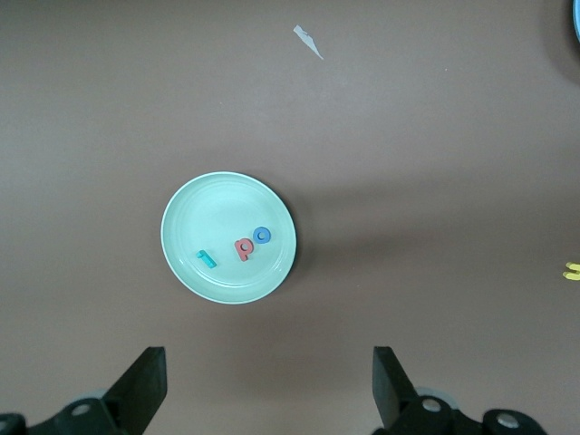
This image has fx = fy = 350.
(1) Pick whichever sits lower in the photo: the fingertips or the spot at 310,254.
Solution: the fingertips
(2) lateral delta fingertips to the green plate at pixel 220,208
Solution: left: 9.6 cm
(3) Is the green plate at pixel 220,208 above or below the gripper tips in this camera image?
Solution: above
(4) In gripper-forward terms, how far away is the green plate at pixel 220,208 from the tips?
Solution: 35.8 cm
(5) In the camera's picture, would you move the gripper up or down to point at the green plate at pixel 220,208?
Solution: up
